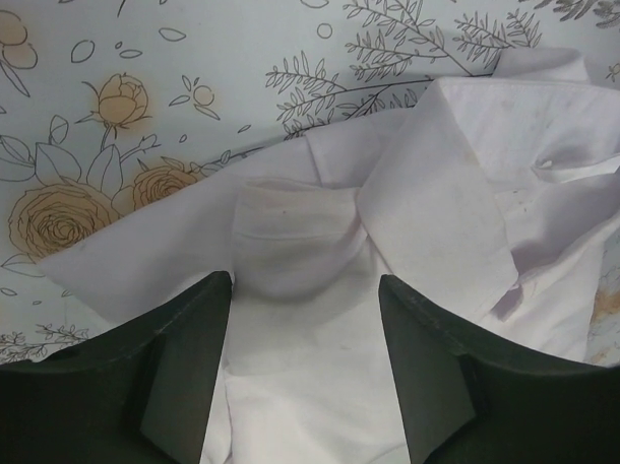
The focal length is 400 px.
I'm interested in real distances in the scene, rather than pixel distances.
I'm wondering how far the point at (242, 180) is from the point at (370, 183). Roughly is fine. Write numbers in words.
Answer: Fifty millimetres.
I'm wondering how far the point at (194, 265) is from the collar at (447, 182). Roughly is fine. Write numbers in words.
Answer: One hundred two millimetres.
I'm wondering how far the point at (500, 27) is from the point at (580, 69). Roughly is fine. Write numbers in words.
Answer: Forty millimetres.
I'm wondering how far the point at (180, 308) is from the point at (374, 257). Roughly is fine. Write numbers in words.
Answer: Eighty-five millimetres.
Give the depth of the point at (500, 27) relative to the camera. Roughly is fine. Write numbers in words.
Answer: One hundred eighty-seven millimetres.
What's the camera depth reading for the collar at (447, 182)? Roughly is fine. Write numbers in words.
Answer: One hundred forty-nine millimetres.
